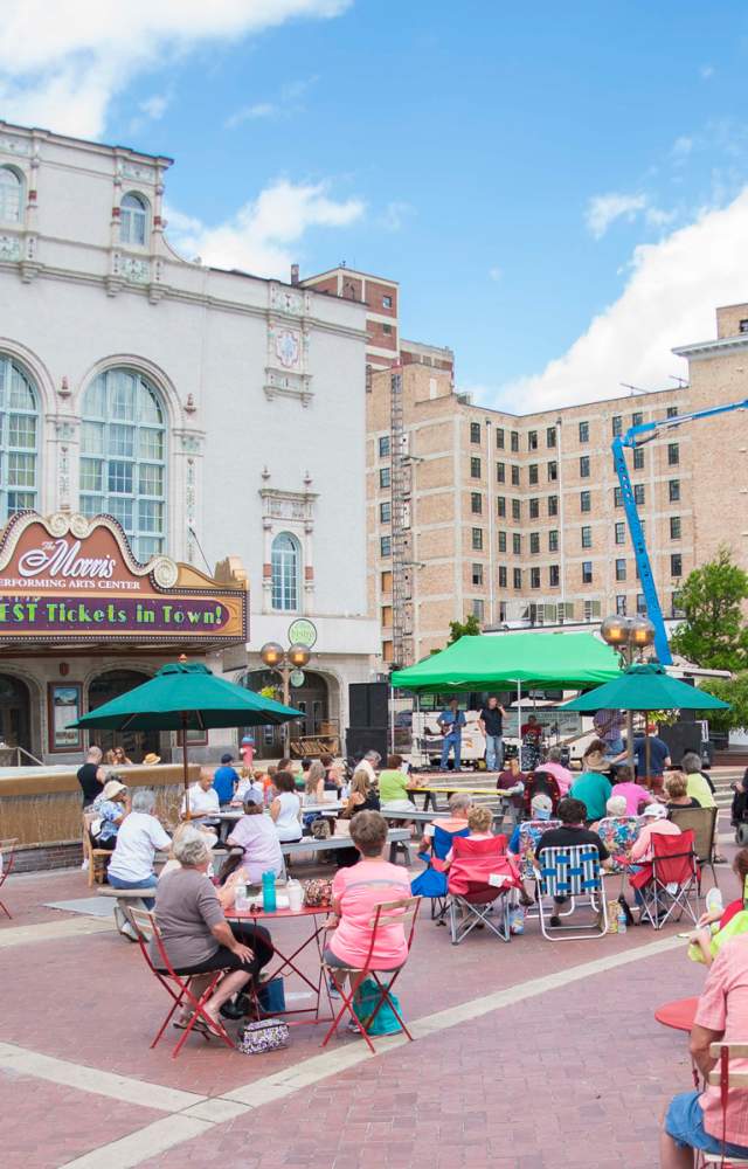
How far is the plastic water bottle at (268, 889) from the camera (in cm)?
870.3
